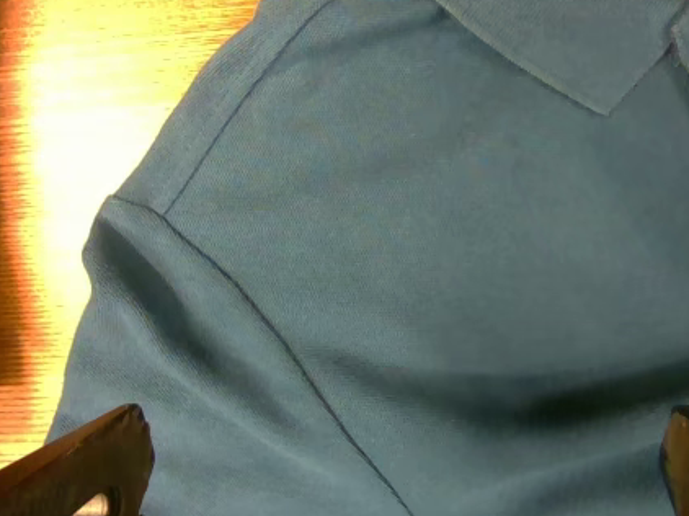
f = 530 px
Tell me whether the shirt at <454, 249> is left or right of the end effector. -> right
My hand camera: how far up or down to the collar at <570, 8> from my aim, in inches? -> up 2.6
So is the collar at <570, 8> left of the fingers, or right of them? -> right
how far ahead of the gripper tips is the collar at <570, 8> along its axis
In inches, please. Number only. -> 5.1
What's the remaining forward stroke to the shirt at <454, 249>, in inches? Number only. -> 4.3
